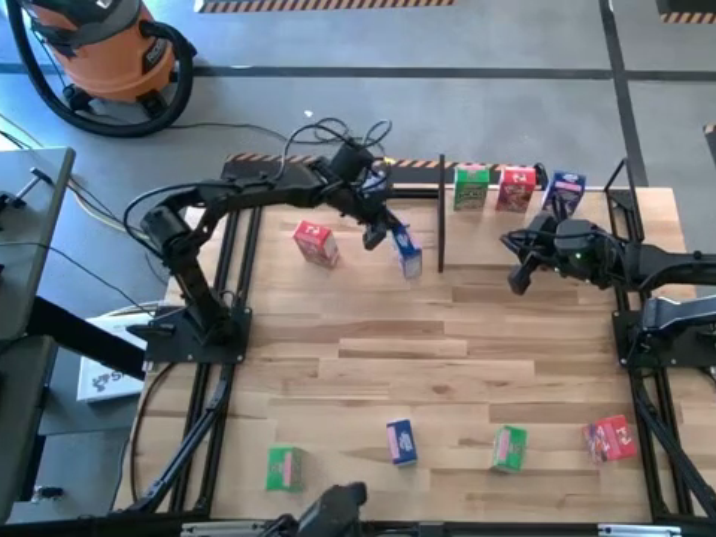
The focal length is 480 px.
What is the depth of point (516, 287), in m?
0.842
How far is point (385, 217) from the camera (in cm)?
98.1
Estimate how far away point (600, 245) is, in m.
0.739
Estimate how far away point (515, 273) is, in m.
0.834
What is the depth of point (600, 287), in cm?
82.9
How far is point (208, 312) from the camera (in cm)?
89.6
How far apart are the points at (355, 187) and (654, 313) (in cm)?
63.0
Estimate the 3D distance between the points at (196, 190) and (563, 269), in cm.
61.3
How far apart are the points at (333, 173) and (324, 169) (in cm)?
1.9
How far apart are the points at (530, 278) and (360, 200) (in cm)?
36.2
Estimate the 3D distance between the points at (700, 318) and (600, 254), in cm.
24.7
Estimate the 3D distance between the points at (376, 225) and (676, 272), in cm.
53.1
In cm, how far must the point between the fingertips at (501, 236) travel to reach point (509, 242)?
3.3
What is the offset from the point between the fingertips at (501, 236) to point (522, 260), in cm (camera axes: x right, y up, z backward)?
2.9, -4.8, 5.5
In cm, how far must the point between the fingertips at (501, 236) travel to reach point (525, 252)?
7.9
